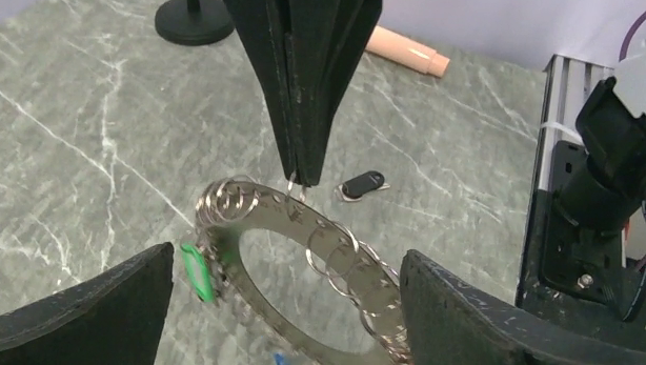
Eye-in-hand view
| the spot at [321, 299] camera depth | 38.4 cm |
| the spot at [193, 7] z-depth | 62.2 cm |
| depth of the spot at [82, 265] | 38.3 cm |
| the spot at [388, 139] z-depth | 52.1 cm |
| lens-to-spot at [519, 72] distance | 63.3 cm |
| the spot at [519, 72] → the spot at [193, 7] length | 45.2 cm |
